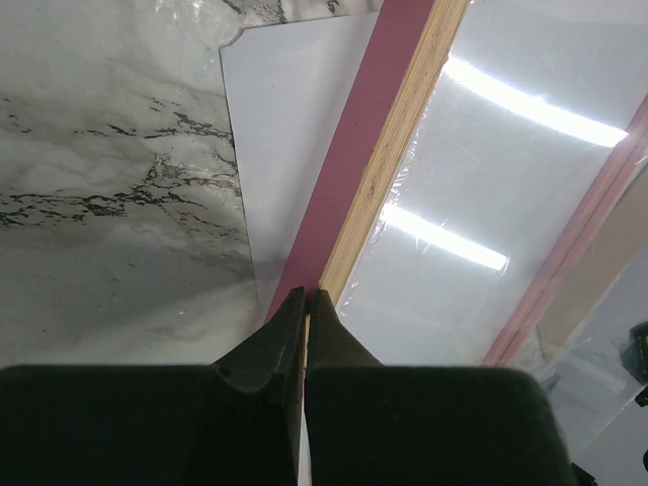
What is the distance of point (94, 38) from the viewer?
0.087 metres

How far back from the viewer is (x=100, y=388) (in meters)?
0.032

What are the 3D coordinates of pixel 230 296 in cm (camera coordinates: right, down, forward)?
(-3.7, 1.8, 15.0)

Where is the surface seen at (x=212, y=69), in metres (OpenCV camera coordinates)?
(-0.031, -0.048, 0.106)

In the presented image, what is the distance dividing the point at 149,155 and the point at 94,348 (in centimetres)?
6.6

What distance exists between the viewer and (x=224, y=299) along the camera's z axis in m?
0.149

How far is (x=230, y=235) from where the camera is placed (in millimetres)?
137

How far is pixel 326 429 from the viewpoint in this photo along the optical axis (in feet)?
0.100

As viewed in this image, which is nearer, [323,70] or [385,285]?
[323,70]

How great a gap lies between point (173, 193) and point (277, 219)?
4.0 cm

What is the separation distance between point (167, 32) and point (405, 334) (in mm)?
214

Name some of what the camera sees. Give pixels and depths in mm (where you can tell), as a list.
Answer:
- clear pane (457, 162)
- sheet (289, 132): 130 mm

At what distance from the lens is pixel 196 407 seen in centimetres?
3.3

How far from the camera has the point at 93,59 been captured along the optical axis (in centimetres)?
8.9

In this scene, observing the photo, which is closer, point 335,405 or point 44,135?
point 335,405

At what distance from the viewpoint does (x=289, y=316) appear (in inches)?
4.45

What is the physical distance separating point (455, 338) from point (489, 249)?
8.3 cm

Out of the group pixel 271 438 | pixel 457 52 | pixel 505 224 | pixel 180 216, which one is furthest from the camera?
pixel 505 224
